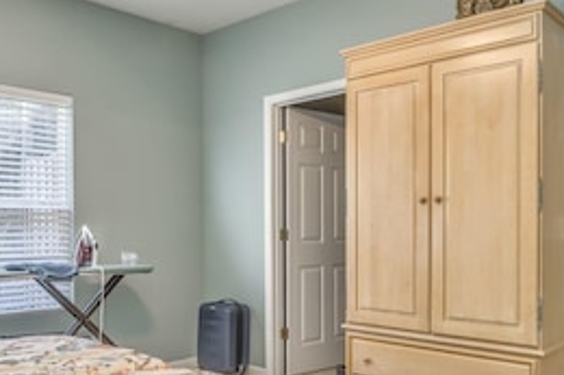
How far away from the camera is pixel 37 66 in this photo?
4064mm

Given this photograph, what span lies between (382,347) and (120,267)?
68.7 inches

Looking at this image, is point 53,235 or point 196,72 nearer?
point 53,235

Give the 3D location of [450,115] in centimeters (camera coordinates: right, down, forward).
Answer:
(78, -32, 283)

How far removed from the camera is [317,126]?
480 centimetres

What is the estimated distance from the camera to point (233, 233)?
15.3 ft

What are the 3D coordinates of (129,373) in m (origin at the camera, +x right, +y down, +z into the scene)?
(-0.51, 0.62, 1.98)

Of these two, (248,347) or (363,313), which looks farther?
(248,347)

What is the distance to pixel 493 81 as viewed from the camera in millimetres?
2702

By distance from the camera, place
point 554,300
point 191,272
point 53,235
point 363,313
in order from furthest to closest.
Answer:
1. point 191,272
2. point 53,235
3. point 363,313
4. point 554,300

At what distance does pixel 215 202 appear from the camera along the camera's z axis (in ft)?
15.8

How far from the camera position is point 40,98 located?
404 centimetres

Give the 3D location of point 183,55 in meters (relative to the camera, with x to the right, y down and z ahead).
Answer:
(-0.76, -1.00, 4.90)

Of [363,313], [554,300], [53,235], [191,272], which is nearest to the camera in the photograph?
[554,300]

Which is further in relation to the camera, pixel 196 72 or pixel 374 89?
pixel 196 72

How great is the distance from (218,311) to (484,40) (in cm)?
269

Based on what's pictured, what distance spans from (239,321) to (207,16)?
7.37ft

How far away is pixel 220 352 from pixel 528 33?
2.96 metres

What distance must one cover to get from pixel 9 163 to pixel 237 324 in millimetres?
1848

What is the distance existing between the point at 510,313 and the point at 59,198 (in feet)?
9.66

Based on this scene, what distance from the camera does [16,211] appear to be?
390 centimetres

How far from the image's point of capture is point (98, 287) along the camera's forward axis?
13.7 feet

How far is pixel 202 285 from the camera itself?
4.82 m
